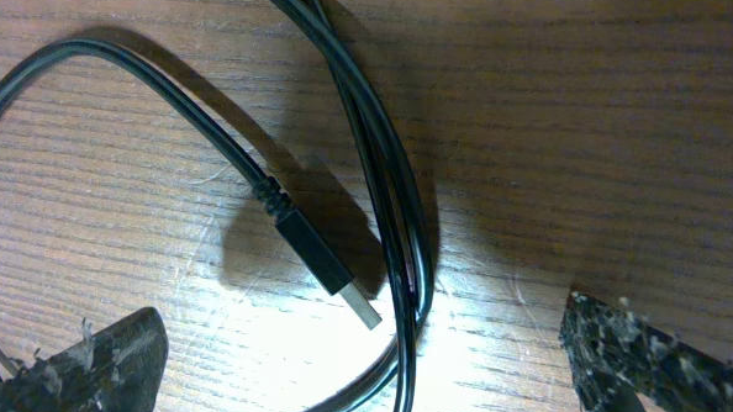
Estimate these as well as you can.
estimated 3D distance, the black plug at (320, 258) to the desk at (580, 106) (cm) = 6.6
viewer distance to the black plug at (320, 258) (cm) = 9.8
Distance (the point at (623, 284), the point at (301, 341)) (cm) = 8.2
the desk at (580, 106) depth value (cm) = 8.3
measured depth of the point at (301, 341) (cm) = 11.3
